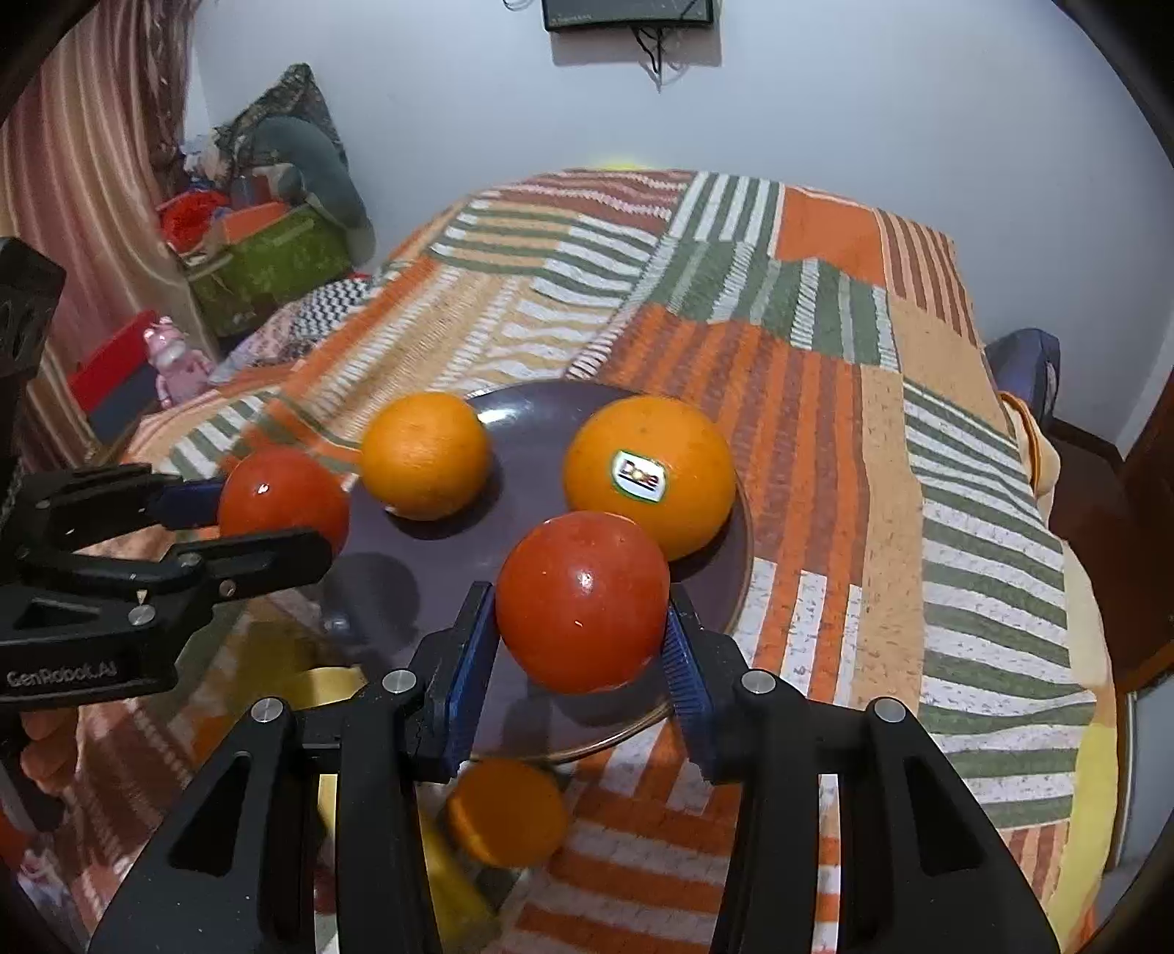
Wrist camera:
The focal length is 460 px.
<question>The red tomato near (x=585, y=584) is fixed. To meet it, should the dark purple plate near (x=397, y=584) go farther from the camera or closer to the camera? Reply with one of those two words. Format: JSON</question>
<answer>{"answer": "closer"}</answer>
<question>Toward which side of the frame must the dark purple plate near (x=397, y=584) be moved to get to the red tomato near (x=585, y=584)? Say left or right. Format: JSON</question>
<answer>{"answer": "right"}</answer>
<question>Is the red tomato near (x=585, y=584) narrow enough for the robot's fingers, which open to 60 millimeters? Format: JSON</question>
<answer>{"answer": true}</answer>
